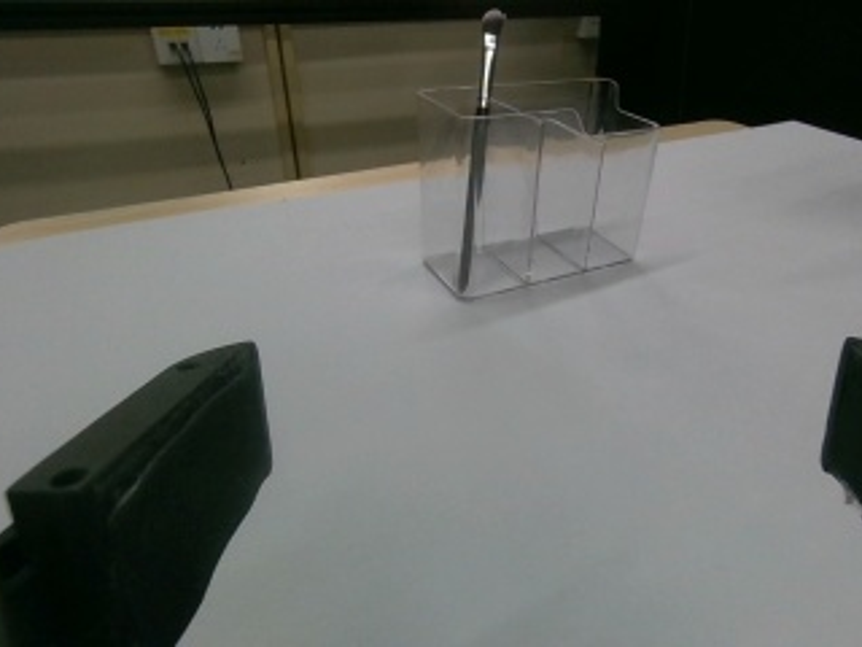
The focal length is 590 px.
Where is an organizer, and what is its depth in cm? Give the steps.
Position in the image: (556, 200)
Endpoints: (422, 195), (648, 181)
Span in the image = √((648 − 422)² + (195 − 181)²) = 226 px
Real span ≈ 13.2 cm
Depth = focal length × real span / span in the image = 590 × 13.2 / 226 = 34.5 cm
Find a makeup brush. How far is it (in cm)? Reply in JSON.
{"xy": [478, 168], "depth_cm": 28.5}
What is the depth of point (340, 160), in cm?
157.9
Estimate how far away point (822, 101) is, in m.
1.177
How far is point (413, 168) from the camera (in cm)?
56.4
